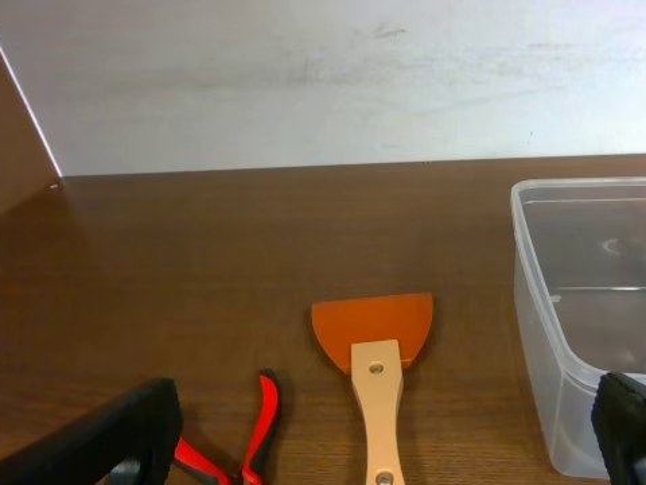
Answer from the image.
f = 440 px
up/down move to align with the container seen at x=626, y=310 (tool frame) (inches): down 5
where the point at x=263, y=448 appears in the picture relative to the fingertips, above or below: below
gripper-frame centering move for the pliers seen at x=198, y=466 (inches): left 4 / down 6
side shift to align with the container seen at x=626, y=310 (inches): right 7
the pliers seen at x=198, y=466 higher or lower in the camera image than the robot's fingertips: lower
